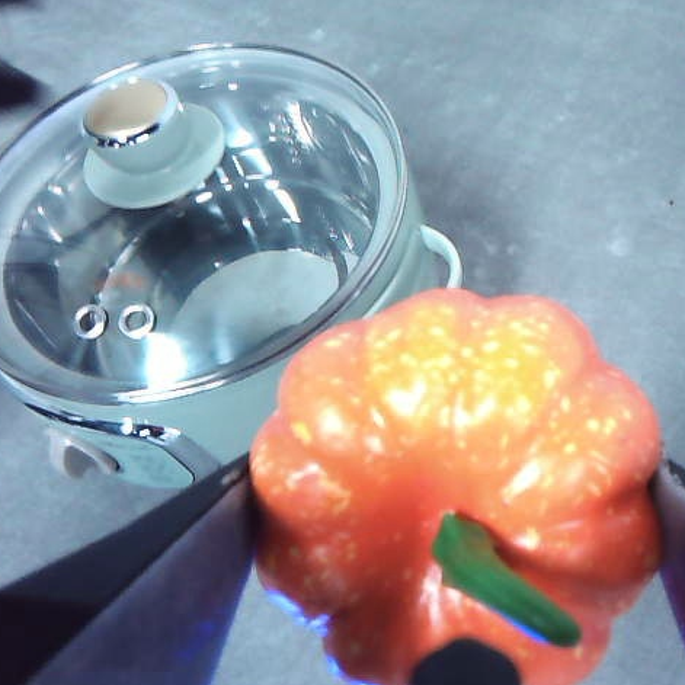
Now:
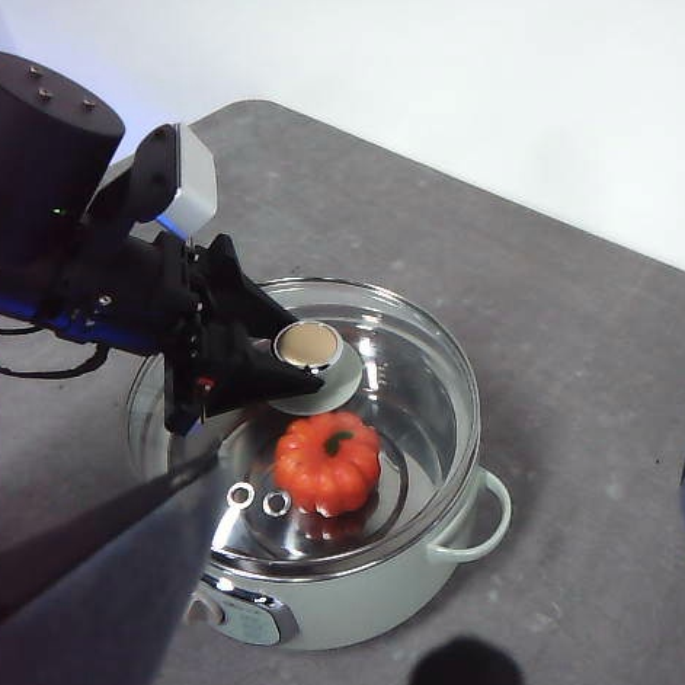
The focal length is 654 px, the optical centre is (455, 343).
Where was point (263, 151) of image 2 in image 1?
out of view
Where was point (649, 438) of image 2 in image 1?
[658, 177]
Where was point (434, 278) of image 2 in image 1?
[365, 42]
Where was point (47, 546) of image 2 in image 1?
on the gripper
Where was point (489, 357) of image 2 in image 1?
[444, 121]
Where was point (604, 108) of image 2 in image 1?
out of view
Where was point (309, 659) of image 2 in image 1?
hidden
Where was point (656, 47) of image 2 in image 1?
out of view
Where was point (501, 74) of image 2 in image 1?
out of view
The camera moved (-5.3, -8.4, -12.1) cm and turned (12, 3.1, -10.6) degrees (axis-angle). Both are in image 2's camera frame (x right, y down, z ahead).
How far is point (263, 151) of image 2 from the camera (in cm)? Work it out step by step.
Same point in image 1: out of view, so can't triangulate
Depth by eye ≈ 93.8 cm
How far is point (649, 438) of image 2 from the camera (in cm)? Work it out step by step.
Same point in image 1: (658, 177)
Lens distortion: small
Without the rotation = (658, 177) rotated by (-12, -3.1, 10.6) degrees = (629, 353)
Shift in y = 353 - 438 = -85 px
Pixels from centre = 353 - 343 = 10 px
Depth = (focal length × move down - pixels from centre × move ahead) / shift = (654 × (-8.4) - 10 × (-12.1)) / (-85) = (-5493.6 - (-121)) / (-85) = -5372.6 / (-85) = 63.2 cm
